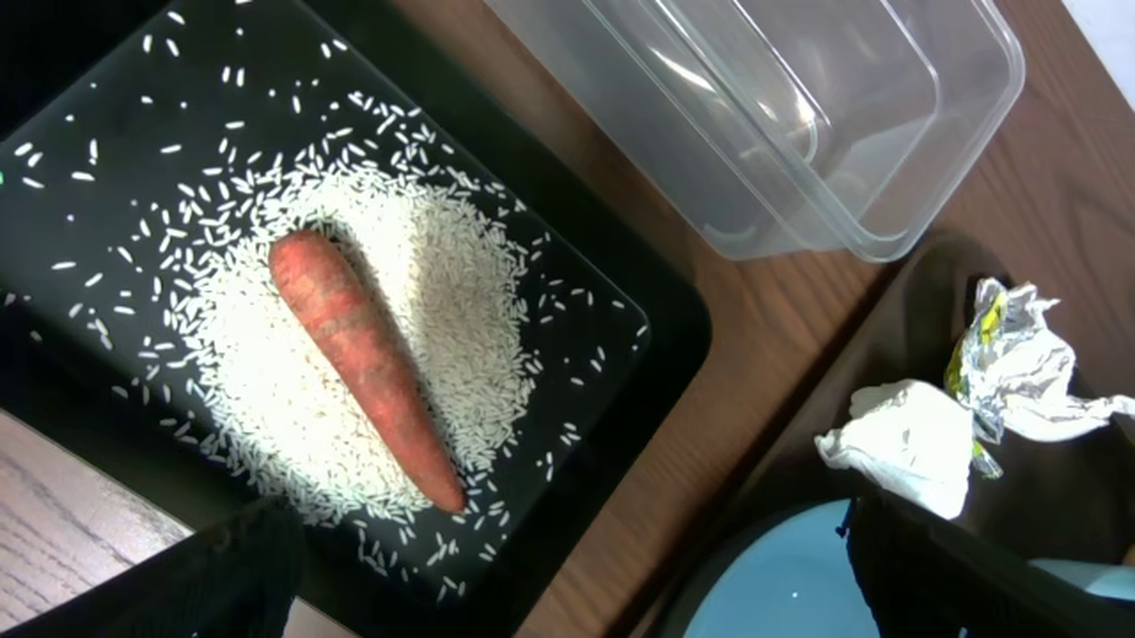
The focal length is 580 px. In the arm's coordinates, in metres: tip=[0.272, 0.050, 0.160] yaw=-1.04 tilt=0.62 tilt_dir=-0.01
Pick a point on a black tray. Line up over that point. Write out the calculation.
Black tray: at (61, 373)
Spot straight below the gripper: (438, 420)
Gap right in the picture ≈ -0.135 m
Gap up in the picture ≈ 0.020 m
Picture right, in the arm's axes = (cos(yaw), sin(yaw)) = (cos(-1.04), sin(-1.04)) = (0.506, -0.862)
Picture up, in the arm's axes = (-sin(yaw), cos(yaw)) = (0.862, 0.506)
Move = gap right × picture right + gap up × picture up = -0.135 × (0.506, -0.862) + 0.020 × (0.862, 0.506) = (-0.051, 0.126) m
Target = tip + move = (0.272, 0.050) + (-0.051, 0.126) = (0.221, 0.176) m
Distance to move = √((-0.051)² + 0.126²) = 0.136 m
Lined up before the move (within 0.02 m)? 0.136 ≥ 0.02, so no
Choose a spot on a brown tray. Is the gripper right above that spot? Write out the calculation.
Brown tray: at (1054, 513)
Spot straight below the gripper: (438, 420)
Gap right in the picture ≈ 0.401 m
Gap up in the picture ≈ -0.072 m
Picture right, in the arm's axes = (cos(yaw), sin(yaw)) = (cos(-1.04), sin(-1.04)) = (0.506, -0.862)
Picture up, in the arm's axes = (-sin(yaw), cos(yaw)) = (0.862, 0.506)
Move = gap right × picture right + gap up × picture up = 0.401 × (0.506, -0.862) + (-0.072) × (0.862, 0.506) = (0.141, -0.382) m
Target = tip + move = (0.272, 0.050) + (0.141, -0.382) = (0.413, -0.332) m
Distance to move = √(0.141² + (-0.382)²) = 0.407 m
Lined up (within 0.02 m)? 0.407 ≥ 0.02, so no
